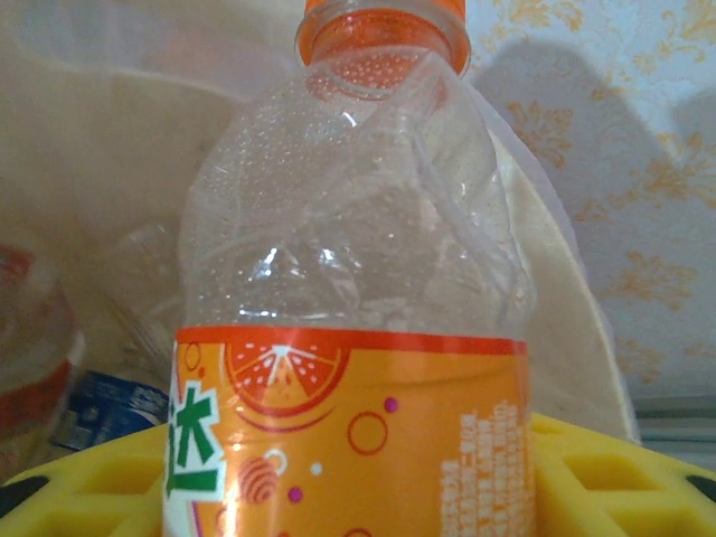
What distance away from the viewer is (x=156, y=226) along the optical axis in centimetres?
21.2

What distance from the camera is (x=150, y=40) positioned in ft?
0.46

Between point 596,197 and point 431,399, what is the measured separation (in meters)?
0.32

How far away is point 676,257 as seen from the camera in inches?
12.13

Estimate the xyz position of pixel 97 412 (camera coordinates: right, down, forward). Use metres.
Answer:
(-0.163, 0.091, 0.266)

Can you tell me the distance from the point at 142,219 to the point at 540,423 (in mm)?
194

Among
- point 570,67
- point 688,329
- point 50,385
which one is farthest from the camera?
point 688,329

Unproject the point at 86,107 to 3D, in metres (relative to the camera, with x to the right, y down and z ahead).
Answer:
(-0.098, -0.056, 0.154)

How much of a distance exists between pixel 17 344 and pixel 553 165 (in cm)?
32.6

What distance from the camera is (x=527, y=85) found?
293mm

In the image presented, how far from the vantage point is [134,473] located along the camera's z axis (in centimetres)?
7.0

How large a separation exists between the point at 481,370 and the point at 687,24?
0.894ft

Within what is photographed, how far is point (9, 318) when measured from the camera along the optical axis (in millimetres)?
160

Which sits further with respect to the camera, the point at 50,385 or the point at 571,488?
the point at 50,385

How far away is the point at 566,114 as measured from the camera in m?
0.29

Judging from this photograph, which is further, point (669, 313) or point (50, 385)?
point (669, 313)

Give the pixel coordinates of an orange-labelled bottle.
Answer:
[358,336]

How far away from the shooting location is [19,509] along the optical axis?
0.06 m
